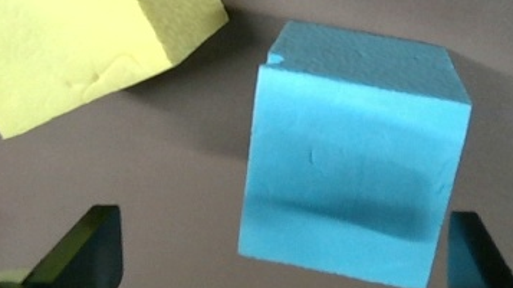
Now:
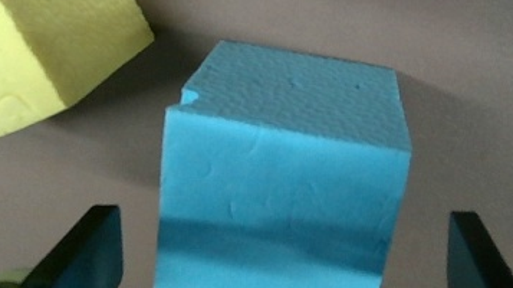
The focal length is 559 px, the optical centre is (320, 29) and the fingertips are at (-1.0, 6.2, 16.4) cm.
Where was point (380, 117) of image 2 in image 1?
[439, 79]
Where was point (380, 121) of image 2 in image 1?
[440, 82]
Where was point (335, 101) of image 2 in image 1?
[398, 67]
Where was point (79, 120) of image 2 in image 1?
[158, 93]
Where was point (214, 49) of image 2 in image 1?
[285, 27]
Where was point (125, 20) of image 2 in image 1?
[207, 0]
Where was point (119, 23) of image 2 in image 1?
[203, 2]
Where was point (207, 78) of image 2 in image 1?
[286, 46]
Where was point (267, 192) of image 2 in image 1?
[344, 140]
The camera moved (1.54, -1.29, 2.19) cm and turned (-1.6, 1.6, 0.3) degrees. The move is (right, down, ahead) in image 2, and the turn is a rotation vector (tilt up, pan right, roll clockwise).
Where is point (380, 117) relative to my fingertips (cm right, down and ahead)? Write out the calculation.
Match in image 1: (439, 79)
Lens distortion: small
Without the rotation = (439, 79) rotated by (1.6, -1.6, -0.3) degrees = (423, 62)
Parallax in y = 62 - 117 = -55 px
Pixels from centre = 62 - 29 = 33 px
Depth = (focal length * move down - pixels from centre * move ahead) / parallax = (559 * (-1.29) - 33 * 2.19) / (-55) = (-721.11 - 72.27) / (-55) = -793.38 / (-55) = 14.4 cm
Right of the camera = (x - centre x) * depth / focal length = (380 - 320) * 14.4 / 559 = 1.5 cm
Down from the camera = (y - centre y) * depth / focal length = (117 - 29) * 14.4 / 559 = 2.3 cm
From the fingertips = (right, down, depth) - fingertips = (1.5, 2.3, 14.4) - (-1.0, 6.2, 16.4) = (2.5, -3.9, -2.0) cm
Would closing now pinch that exact spot? no
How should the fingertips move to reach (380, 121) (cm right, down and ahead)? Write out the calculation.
Match in image 1: (440, 82)
Lens distortion: small
Without the rotation = (440, 82) rotated by (1.6, -1.6, -0.3) degrees = (424, 65)
Parallax in y = 65 - 121 = -56 px
Pixels from centre = 65 - 29 = 36 px
Depth = (focal length * move down - pixels from centre * move ahead) / parallax = (559 * (-1.29) - 36 * 2.19) / (-56) = (-721.11 - 78.84) / (-56) = -799.95 / (-56) = 14.3 cm
Right of the camera = (x - centre x) * depth / focal length = (380 - 320) * 14.3 / 559 = 1.5 cm
Down from the camera = (y - centre y) * depth / focal length = (121 - 29) * 14.3 / 559 = 2.4 cm
From the fingertips = (right, down, depth) - fingertips = (1.5, 2.4, 14.3) - (-1.0, 6.2, 16.4) = (2.5, -3.8, -2.1) cm
Would closing now pinch that exact spot? no
